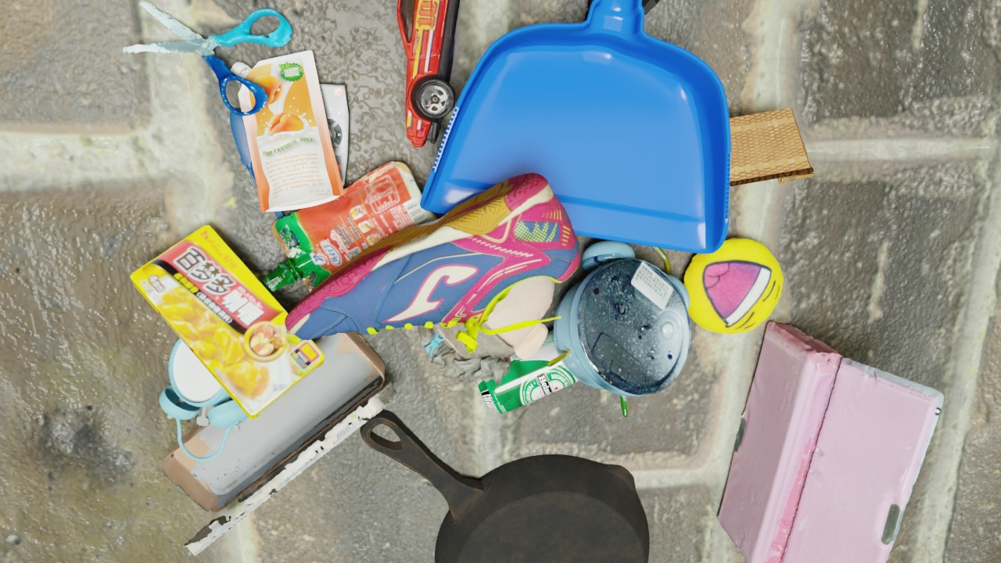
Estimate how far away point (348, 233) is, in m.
0.59
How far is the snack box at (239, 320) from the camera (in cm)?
59.0
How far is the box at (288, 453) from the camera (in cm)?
64.2
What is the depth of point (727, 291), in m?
0.65
